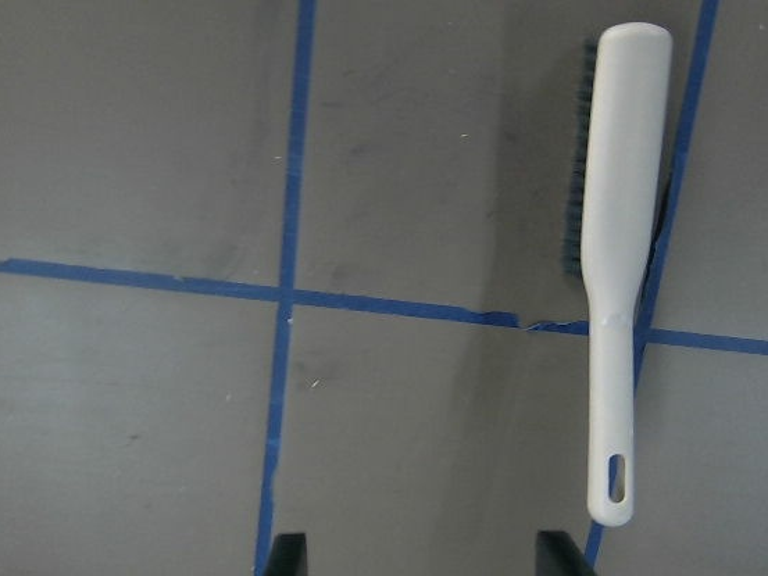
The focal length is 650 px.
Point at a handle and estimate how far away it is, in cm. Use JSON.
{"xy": [610, 500], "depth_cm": 37.2}
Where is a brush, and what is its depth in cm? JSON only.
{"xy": [610, 214], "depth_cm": 35.7}
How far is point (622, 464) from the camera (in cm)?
37.5
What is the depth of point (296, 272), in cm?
40.9
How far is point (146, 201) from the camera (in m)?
0.396
